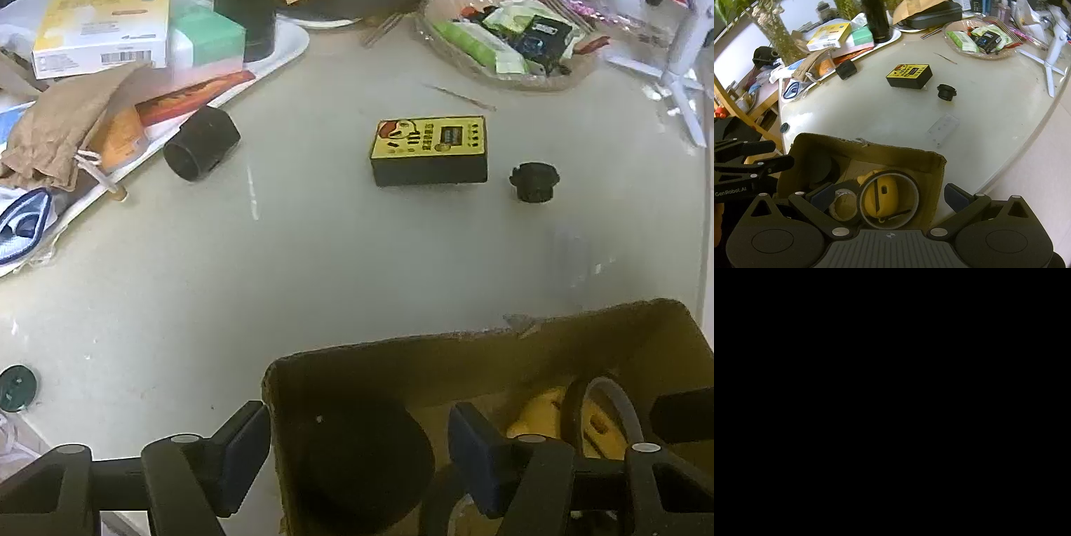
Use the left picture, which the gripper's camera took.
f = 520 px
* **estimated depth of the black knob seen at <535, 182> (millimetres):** 385
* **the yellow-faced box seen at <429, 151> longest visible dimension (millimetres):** 87
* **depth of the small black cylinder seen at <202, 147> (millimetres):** 359
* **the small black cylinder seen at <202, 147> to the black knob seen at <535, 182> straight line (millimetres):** 254
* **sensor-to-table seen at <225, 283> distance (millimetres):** 331
